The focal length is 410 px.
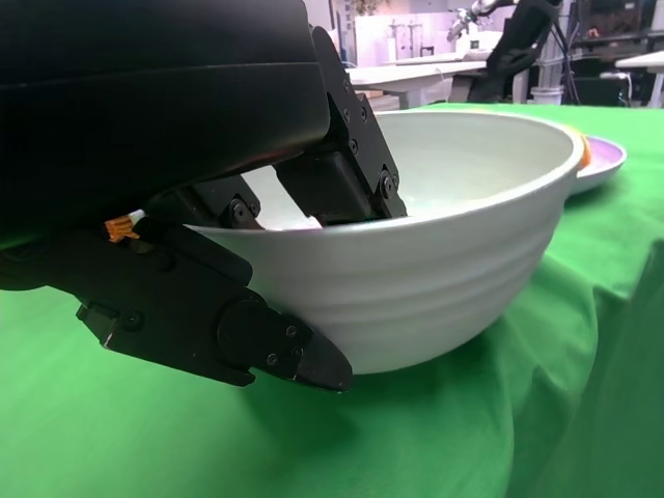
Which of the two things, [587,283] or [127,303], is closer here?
[127,303]

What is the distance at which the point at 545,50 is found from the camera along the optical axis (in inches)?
93.67

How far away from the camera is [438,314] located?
0.417 ft

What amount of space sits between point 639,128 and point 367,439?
23.33 inches

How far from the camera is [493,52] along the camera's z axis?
5.803 ft

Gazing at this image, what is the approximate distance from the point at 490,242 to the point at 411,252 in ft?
0.079

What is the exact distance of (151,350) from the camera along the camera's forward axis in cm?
8.5

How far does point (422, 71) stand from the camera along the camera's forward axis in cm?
141.0

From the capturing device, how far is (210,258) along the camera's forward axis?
0.096 metres

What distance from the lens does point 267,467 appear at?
0.157 metres

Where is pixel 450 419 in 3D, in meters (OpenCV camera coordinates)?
(0.046, 0.070, 0.167)

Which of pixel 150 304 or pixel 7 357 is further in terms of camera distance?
pixel 7 357

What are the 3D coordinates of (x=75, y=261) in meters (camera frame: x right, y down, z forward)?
(-0.048, 0.002, 0.073)

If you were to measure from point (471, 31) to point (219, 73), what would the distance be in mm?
2968

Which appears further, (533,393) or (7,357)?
(7,357)

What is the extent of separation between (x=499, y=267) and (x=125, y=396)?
0.185 metres

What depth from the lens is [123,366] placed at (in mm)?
218

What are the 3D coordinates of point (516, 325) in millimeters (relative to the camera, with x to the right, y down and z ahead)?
(94, 40, 214)

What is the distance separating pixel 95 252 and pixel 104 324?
0.015 metres

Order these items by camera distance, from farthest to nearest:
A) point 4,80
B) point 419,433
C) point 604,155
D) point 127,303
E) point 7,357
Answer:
point 604,155 → point 7,357 → point 419,433 → point 127,303 → point 4,80

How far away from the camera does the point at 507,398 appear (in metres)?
0.173

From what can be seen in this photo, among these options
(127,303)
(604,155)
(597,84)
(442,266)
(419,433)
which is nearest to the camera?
(127,303)

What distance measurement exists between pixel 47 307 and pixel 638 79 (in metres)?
3.623
